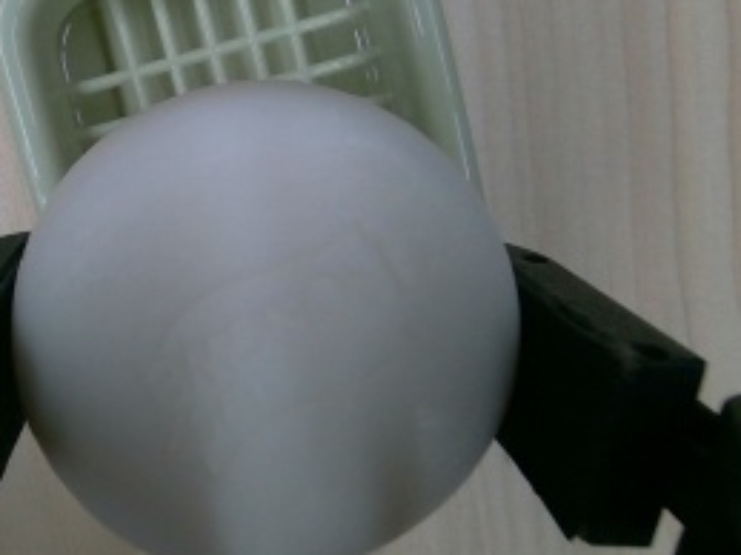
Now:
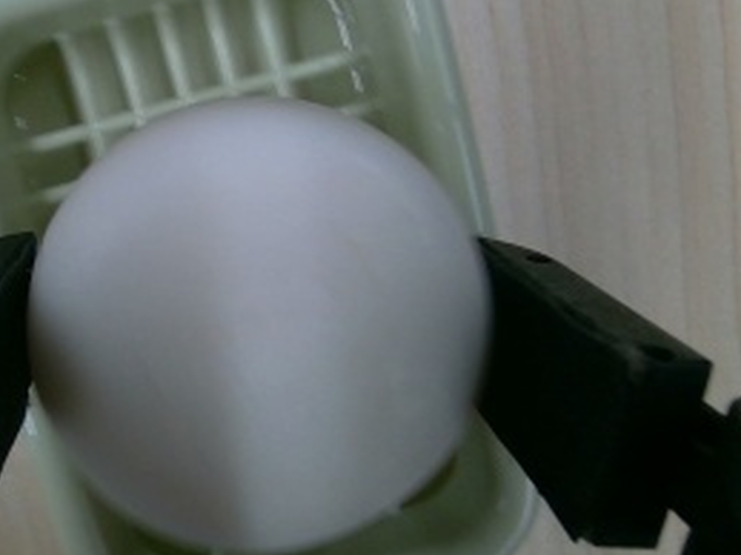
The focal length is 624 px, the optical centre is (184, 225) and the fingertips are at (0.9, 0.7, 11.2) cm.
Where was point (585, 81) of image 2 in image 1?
[550, 43]
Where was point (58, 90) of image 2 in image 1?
[98, 39]
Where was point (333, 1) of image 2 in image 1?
out of view
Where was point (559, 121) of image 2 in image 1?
[529, 78]
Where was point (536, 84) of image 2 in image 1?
[510, 45]
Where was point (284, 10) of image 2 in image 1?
out of view
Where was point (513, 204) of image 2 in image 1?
[491, 154]
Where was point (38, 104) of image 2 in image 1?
[82, 52]
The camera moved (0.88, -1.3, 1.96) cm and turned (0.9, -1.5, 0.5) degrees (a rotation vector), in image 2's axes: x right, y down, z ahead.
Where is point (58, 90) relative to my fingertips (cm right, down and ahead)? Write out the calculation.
In image 1: (98, 39)
Lens distortion: small
With the camera's turn undone = (98, 39) rotated by (-0.9, 1.5, -0.5) degrees = (113, 51)
Parallax in x = 113 − 58 = 55 px
Pixels from centre = 113 − 184 = -71 px
Depth = (focal length × move right − pixels from centre × move ahead) / parallax = (624 × 0.88 − (-71) × 1.96) / 55 = (549.12 − (-139.16)) / 55 = 688.28 / 55 = 12.5 cm
Right of the camera = (x − centre x) × depth / focal length = (58 − 184) × 12.5 / 624 = -2.5 cm
Down from the camera = (y − centre y) × depth / focal length = (90 − 225) × 12.5 / 624 = -2.7 cm
Offset = (right, down, depth) − fingertips = (-2.5, -2.7, 12.5) − (0.9, 0.7, 11.2) = (-3.4, -3.4, 1.3) cm
Between the fingers? no
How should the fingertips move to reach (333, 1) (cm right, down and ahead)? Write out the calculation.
In image 1: out of view, so can't triangulate
Depth by eye ≈ 12.1 cm
Right of the camera = (x − centre x) × depth / focal length = (333 − 184) × 12.1 / 624 = 2.9 cm
Down from the camera = (y − centre y) × depth / focal length = (1 − 225) × 12.1 / 624 = -4.3 cm
Offset = (right, down, depth) − fingertips = (2.9, -4.3, 12.1) − (0.9, 0.7, 11.2) = (2.0, -5.0, 0.9) cm
Between the fingers? no
